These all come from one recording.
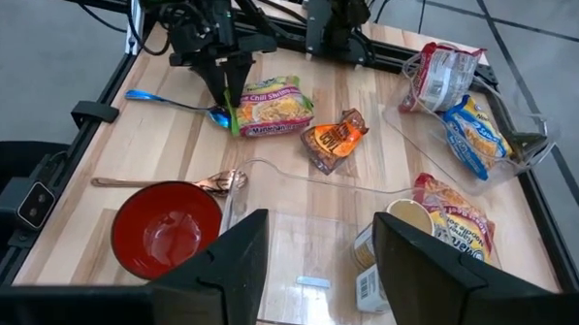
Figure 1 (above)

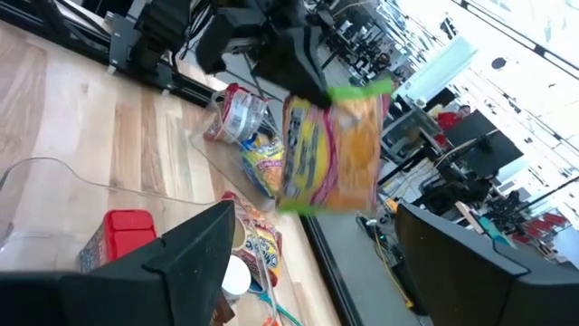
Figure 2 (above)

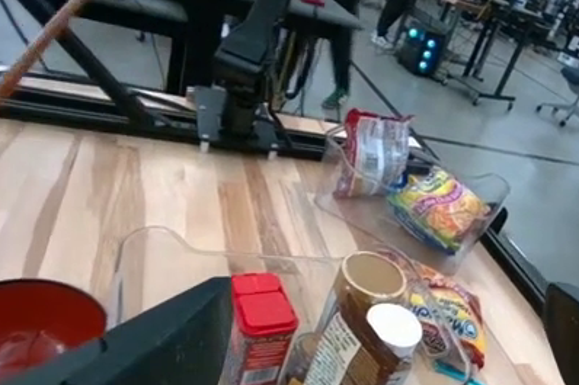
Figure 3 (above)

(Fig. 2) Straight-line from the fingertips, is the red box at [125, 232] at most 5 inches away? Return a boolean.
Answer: false
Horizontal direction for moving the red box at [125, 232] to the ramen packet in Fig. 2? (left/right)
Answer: right
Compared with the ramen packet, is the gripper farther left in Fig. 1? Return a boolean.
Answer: true
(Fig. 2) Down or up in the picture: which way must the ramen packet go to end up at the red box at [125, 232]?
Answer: down
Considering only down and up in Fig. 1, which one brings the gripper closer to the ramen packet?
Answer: down
